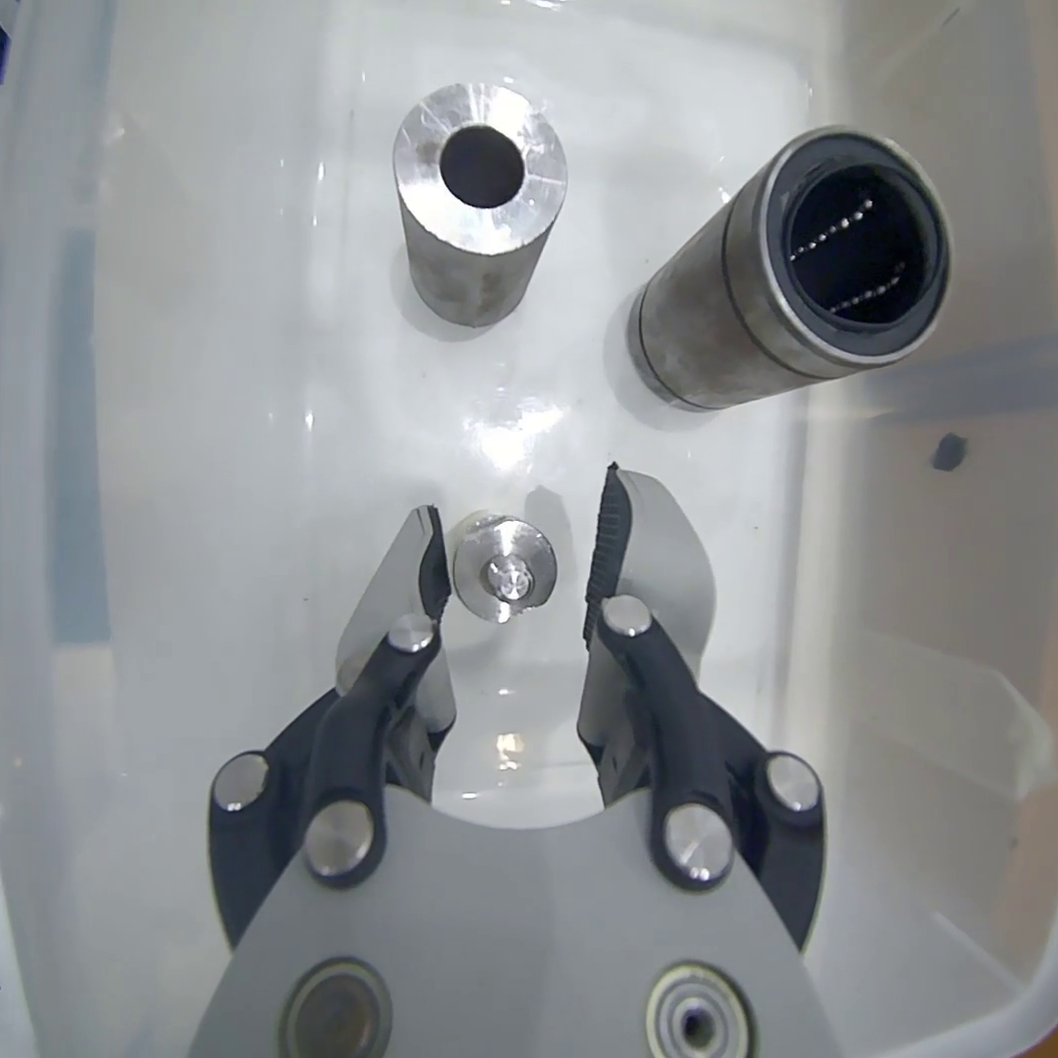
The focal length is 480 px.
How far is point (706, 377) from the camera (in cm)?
13.0
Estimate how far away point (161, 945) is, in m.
0.155
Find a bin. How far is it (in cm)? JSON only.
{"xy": [66, 502], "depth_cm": 13.6}
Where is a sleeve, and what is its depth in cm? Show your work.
Pixel: (478, 220)
Edges: (401, 217), (566, 190)
Apparent size = √((566 - 401)² + (217 - 190)²) = 167 px
Real size ≈ 3.7 cm
Depth = focal length · real size / apparent size = 480 · 3.7 / 167 = 10.6 cm
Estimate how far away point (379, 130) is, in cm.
14.3
